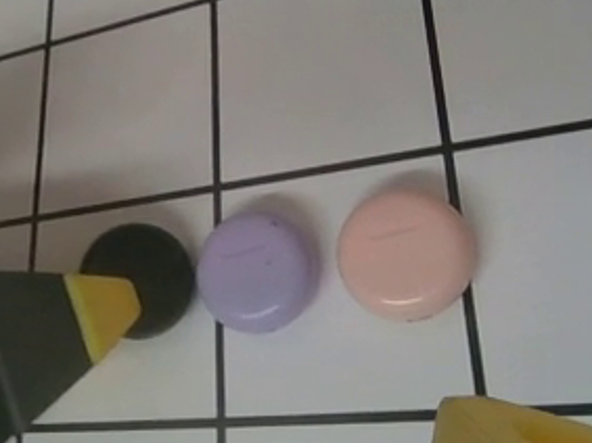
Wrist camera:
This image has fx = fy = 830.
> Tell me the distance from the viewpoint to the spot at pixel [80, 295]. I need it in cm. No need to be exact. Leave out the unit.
30
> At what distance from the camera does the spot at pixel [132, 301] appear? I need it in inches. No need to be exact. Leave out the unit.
13
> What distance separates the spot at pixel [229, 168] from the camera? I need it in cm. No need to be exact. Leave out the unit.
37
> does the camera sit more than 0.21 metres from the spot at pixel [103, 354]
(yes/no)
yes
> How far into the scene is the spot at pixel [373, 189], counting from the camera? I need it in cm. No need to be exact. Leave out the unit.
35
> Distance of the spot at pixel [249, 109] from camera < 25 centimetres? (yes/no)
no
